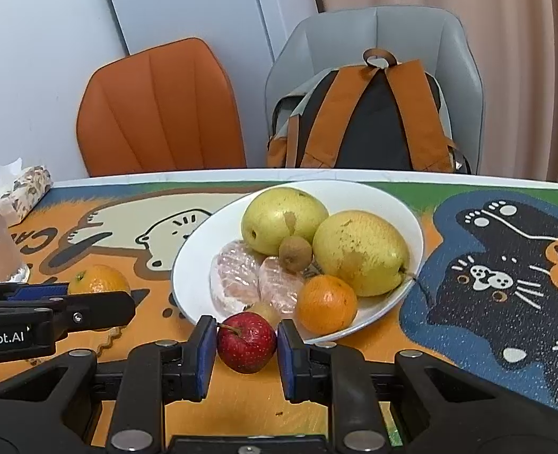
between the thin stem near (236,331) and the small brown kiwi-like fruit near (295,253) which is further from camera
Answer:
the small brown kiwi-like fruit
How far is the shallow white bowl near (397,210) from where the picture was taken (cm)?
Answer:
approximately 33.5 cm
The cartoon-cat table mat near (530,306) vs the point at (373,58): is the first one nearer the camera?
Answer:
yep
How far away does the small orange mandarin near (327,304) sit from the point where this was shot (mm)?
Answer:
approximately 254 mm
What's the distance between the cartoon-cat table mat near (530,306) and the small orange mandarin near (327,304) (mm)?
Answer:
approximately 168 mm
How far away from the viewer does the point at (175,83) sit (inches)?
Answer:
approximately 41.4 in
